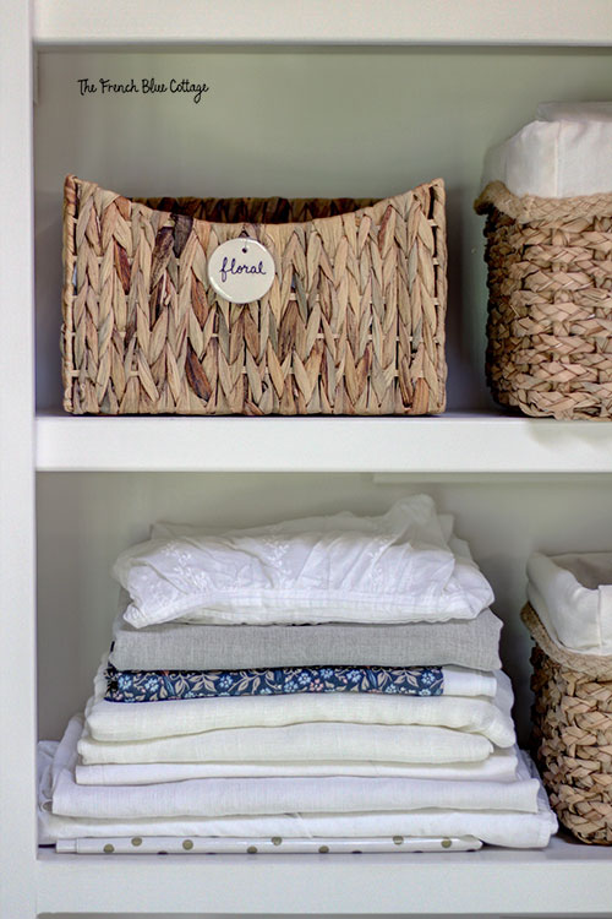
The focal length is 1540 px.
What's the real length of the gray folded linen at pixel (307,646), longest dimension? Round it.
Around 32 centimeters.
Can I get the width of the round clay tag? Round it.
Around 5 centimeters.
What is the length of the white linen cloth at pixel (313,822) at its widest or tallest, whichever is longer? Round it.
Around 42 centimeters.
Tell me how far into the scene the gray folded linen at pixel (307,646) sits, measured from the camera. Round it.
Around 127 centimeters.
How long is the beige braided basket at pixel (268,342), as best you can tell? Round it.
Around 30 centimeters.
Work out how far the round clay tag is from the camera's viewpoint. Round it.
Around 119 centimeters.
